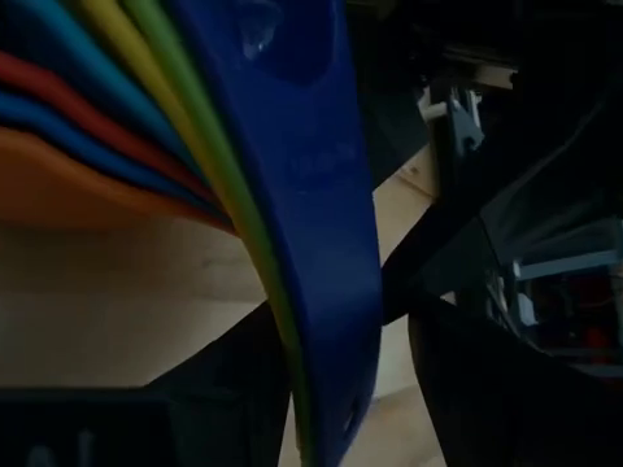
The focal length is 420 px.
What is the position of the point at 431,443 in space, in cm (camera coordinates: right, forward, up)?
(7.8, 26.9, -13.6)

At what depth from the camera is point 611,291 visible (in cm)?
178.8

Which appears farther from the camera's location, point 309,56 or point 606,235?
point 606,235

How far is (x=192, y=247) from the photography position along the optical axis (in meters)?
0.143

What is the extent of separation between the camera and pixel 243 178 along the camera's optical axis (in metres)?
0.061

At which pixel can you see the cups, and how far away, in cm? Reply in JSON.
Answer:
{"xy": [288, 195], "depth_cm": 6.6}

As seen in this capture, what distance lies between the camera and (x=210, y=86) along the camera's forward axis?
0.055 metres

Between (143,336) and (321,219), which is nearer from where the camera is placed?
(321,219)

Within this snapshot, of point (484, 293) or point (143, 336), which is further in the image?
point (484, 293)

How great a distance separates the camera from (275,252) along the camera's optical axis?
0.067 meters

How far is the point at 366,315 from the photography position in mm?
85

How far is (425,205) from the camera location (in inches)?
13.17

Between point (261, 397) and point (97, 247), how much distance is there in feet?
0.242

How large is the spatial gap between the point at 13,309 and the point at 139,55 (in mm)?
75

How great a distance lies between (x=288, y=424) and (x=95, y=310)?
3.53 inches

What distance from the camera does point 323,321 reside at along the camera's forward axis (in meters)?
0.075

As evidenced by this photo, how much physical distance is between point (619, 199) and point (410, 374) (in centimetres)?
18.9

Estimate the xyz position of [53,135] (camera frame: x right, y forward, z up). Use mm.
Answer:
(-44, 72, 17)
